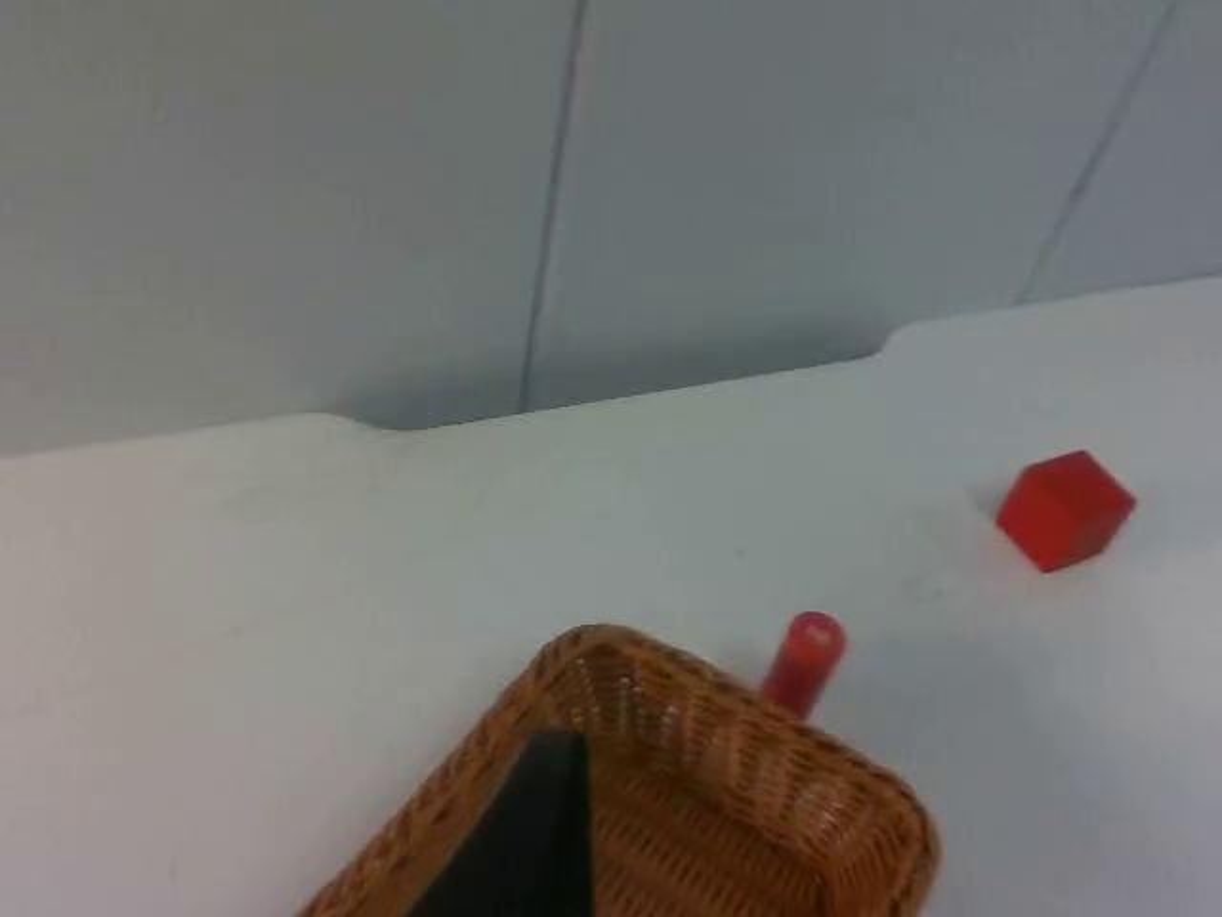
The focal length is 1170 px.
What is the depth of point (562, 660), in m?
0.551
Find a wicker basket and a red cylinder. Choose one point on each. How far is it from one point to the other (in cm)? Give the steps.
Wicker basket: at (732, 810), depth: about 56.8 cm
Red cylinder: at (812, 648), depth: about 57.8 cm
Offset across the image: about 8.7 cm
Depth offset = 57.8 - 56.8 = 1.0 cm
Straight-line distance = sqrt(offset across the image^2 + depth offset^2) = sqrt(8.7^2 + 1.0^2) = 8.8 cm
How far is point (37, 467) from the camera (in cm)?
66.8
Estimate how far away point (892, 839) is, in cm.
50.9
